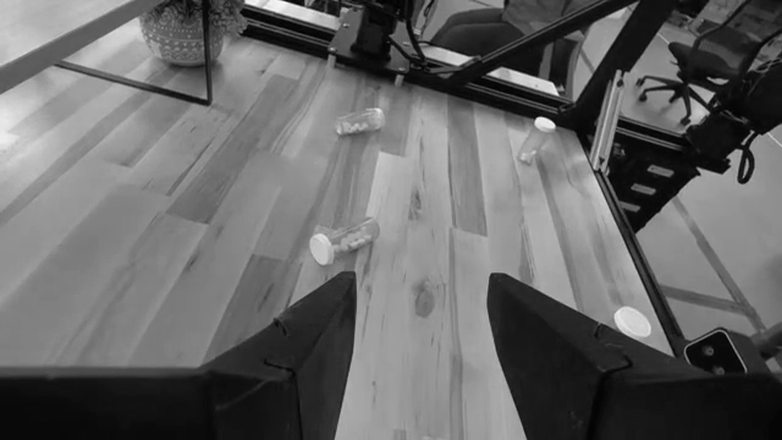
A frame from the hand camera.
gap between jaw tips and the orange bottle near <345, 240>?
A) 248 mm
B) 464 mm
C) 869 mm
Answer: A) 248 mm
